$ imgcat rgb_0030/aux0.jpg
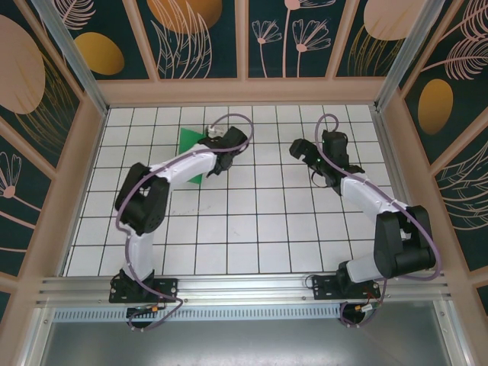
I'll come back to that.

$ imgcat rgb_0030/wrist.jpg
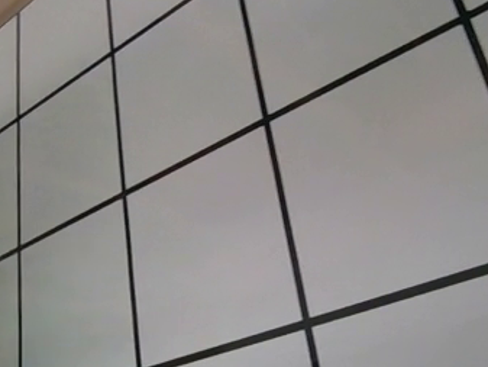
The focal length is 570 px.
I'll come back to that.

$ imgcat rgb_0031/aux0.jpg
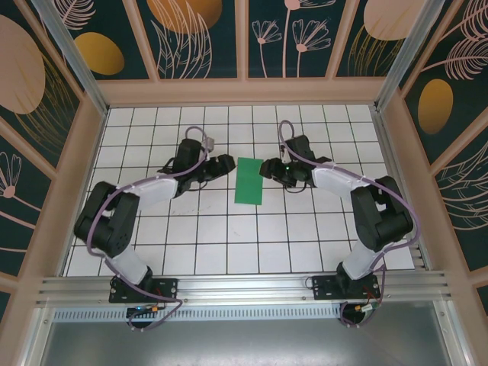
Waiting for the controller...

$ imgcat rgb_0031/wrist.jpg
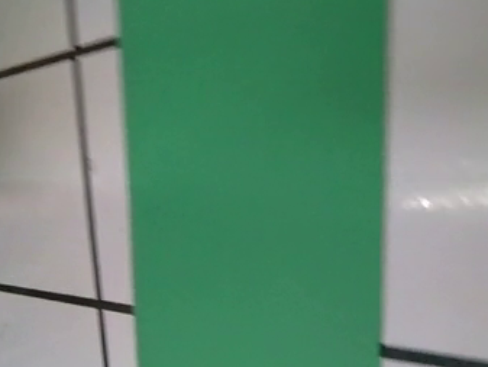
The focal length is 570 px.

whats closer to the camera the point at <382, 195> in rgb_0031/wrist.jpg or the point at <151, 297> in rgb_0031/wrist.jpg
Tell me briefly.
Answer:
Closer: the point at <382, 195> in rgb_0031/wrist.jpg
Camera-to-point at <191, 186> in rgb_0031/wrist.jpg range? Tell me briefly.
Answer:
Depth: 19.3 centimetres.
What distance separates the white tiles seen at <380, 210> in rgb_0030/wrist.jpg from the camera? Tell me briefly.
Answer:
About 23.2 centimetres.
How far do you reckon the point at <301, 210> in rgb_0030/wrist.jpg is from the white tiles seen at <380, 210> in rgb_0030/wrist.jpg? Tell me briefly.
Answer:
Best guess: 3.7 centimetres.
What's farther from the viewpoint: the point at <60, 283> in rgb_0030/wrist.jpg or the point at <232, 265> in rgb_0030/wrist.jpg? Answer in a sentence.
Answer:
The farther one is the point at <60, 283> in rgb_0030/wrist.jpg.
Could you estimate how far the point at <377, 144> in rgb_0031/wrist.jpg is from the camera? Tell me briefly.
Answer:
14.9 centimetres or so.
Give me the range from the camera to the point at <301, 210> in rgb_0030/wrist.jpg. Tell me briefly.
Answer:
About 25.4 centimetres from the camera.
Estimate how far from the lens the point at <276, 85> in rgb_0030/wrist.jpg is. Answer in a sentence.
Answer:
It's 28.3 centimetres away.
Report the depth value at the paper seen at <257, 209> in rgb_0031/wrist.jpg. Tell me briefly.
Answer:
17.6 centimetres, roughly.
